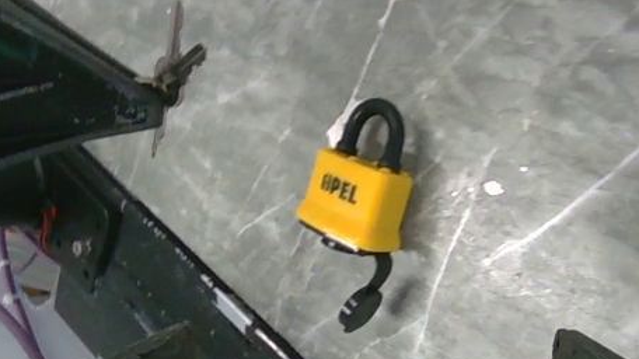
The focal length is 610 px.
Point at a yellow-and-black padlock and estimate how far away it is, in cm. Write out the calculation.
Location: (356, 195)
Edge pixels: (305, 195), (399, 227)
Apparent span = sqrt((399 - 305)**2 + (227 - 195)**2) = 99 px
True span ~ 4.6 cm
Depth = focal length * true span / apparent span = 610 * 4.6 / 99 = 28.3 cm
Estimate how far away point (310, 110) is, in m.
0.30
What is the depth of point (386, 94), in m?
0.28
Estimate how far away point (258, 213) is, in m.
0.33
